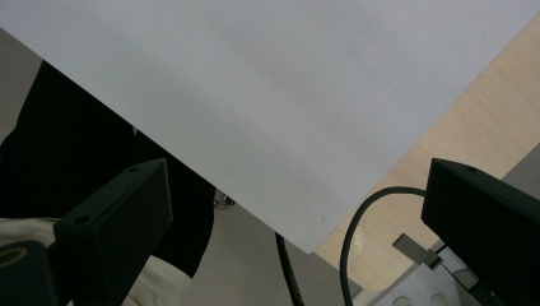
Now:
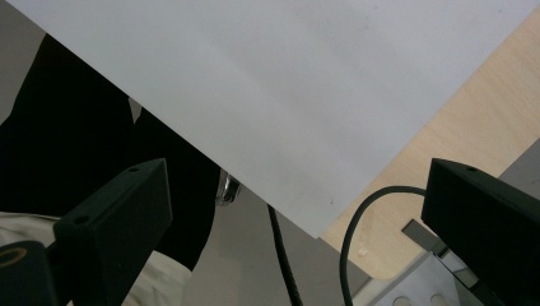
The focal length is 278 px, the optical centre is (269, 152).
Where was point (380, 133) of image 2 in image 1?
[369, 153]
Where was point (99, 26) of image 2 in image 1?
[96, 54]
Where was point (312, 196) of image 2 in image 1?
[304, 214]
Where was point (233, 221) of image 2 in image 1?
[234, 224]
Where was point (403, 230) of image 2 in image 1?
[394, 244]
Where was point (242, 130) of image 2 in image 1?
[235, 152]
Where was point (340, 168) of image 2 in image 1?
[331, 187]
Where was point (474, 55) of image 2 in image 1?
[460, 77]
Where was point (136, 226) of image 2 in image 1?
on the gripper
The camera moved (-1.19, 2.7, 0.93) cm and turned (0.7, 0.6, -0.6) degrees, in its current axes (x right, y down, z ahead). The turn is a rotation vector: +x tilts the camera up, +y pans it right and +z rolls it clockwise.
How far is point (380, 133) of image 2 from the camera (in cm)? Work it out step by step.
Match in image 1: (369, 153)
Lens distortion: small
With the camera's turn undone = (369, 153) rotated by (-0.7, -0.6, 0.6) degrees = (366, 157)
Parallax in y = 157 - 133 = 24 px
Pixels from centre = 157 - 152 = 5 px
Depth = (focal length · move down - pixels from centre · move ahead) / parallax = (278 · 2.7 - 5 · 0.93) / 24 = (750.6 - 4.65) / 24 = 745.95 / 24 = 31.1 cm
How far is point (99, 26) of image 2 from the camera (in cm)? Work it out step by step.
Match in image 1: (96, 54)
Lens distortion: small
With the camera's turn undone = (96, 54) rotated by (-0.7, -0.6, 0.6) degrees = (94, 55)
Parallax in y = 55 - 26 = 29 px
Pixels from centre = 55 - 152 = -97 px
Depth = (focal length · move down - pixels from centre · move ahead) / parallax = (278 · 2.7 - (-97) · 0.93) / 29 = (750.6 - (-90.21)) / 29 = 840.81 / 29 = 29.0 cm
